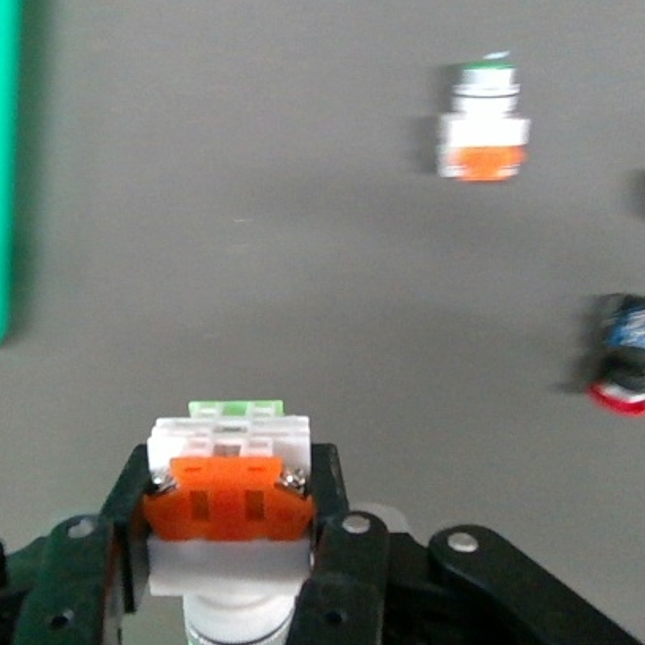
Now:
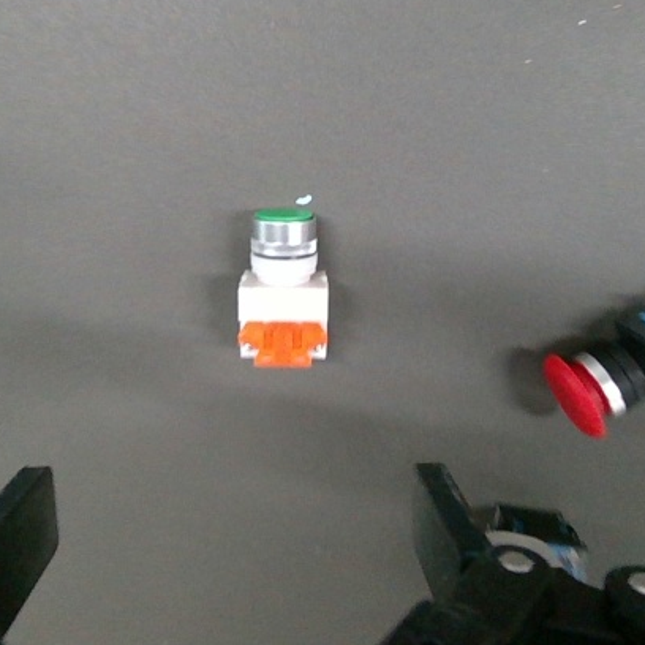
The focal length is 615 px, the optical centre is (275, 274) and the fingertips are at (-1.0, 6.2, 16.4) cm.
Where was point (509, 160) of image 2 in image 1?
out of view
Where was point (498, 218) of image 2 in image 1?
out of view
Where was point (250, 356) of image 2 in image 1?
[458, 174]
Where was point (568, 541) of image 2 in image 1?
out of view
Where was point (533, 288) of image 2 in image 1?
out of view
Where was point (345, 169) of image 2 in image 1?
[534, 29]
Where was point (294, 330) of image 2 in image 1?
[489, 154]
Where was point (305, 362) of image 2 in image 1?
[496, 178]
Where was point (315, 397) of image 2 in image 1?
[499, 205]
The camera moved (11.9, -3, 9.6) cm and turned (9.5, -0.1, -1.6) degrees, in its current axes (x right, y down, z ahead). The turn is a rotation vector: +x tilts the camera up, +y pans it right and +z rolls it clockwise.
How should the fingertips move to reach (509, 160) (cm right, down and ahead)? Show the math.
Match in image 1: out of view, so can't triangulate
Depth ≈ 26.1 cm
Right of the camera = (x − centre x) × depth ÷ focal length = (509 − 275) × 26.1 ÷ 615 = 9.9 cm
Down from the camera = (y − centre y) × depth ÷ focal length = (160 − 274) × 26.1 ÷ 615 = -4.8 cm
Offset = (right, down, depth) − fingertips = (9.9, -4.8, 26.1) − (-1.0, 6.2, 16.4) = (10.9, -11.0, 9.7) cm
Between the fingers? no
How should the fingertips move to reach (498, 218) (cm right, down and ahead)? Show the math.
Match in image 1: out of view, so can't triangulate
Depth ≈ 26.8 cm
Right of the camera = (x − centre x) × depth ÷ focal length = (498 − 275) × 26.8 ÷ 615 = 9.7 cm
Down from the camera = (y − centre y) × depth ÷ focal length = (218 − 274) × 26.8 ÷ 615 = -2.4 cm
Offset = (right, down, depth) − fingertips = (9.7, -2.4, 26.8) − (-1.0, 6.2, 16.4) = (10.7, -8.6, 10.4) cm
Between the fingers? no
